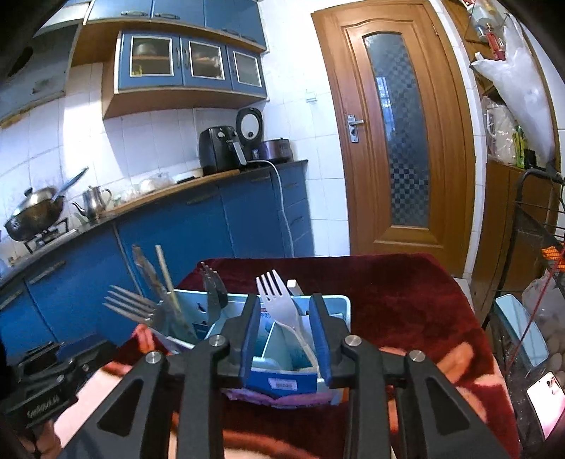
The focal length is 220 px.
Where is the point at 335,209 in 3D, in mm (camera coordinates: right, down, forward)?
(364, -252, 1474)

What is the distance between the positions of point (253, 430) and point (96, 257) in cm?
64.9

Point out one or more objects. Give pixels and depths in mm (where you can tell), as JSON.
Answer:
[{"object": "white plastic fork", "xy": [279, 300], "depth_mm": 184}, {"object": "phone", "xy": [544, 399]}, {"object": "wire rack", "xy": [540, 233]}, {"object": "blue box", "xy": [283, 378], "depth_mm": 130}, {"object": "wooden chopstick", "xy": [166, 275], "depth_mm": 220}]

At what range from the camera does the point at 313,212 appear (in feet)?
5.178

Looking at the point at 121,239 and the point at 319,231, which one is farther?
the point at 319,231

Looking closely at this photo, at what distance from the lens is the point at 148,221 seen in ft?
2.064

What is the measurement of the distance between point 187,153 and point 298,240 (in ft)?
3.128

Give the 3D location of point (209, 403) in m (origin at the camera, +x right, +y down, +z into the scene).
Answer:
(-0.020, 0.043, 0.045)

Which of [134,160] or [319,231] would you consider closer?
[134,160]

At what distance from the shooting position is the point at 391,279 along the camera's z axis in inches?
13.91

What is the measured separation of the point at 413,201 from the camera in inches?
44.91

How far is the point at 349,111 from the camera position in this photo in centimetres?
110.3

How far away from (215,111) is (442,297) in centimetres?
167.5

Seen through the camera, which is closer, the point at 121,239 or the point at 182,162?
the point at 121,239

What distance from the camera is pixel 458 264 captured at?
3.555 ft

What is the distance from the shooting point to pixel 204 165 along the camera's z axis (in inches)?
44.43

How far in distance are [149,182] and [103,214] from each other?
0.941 feet

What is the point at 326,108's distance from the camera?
1.187 m
